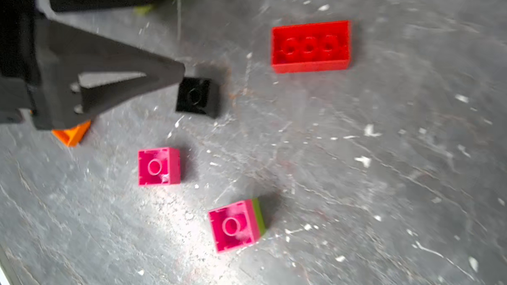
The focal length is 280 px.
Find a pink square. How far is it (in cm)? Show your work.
Location: (159, 161)
Edge pixels: (138, 167), (179, 165)
Size in the image = √((179 - 138)² + (167 - 165)²) = 41 px
True size ≈ 3.7 cm
Distance = focal length · true size / size in the image = 280 · 3.7 / 41 = 25.3 cm
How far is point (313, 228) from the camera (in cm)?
24.7
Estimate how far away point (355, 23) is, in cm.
24.8
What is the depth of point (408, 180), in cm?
23.4
